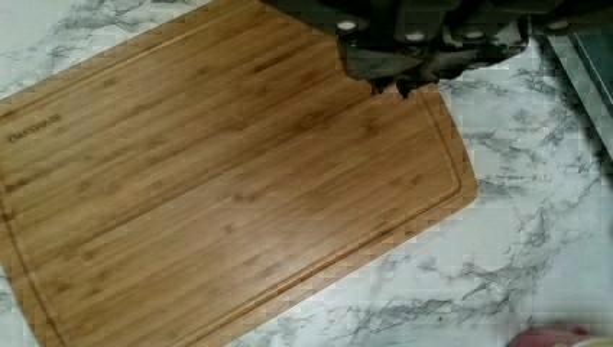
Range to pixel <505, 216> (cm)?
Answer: 44.2 cm.
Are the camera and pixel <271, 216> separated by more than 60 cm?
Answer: No.
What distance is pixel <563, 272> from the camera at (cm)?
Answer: 43.8 cm.
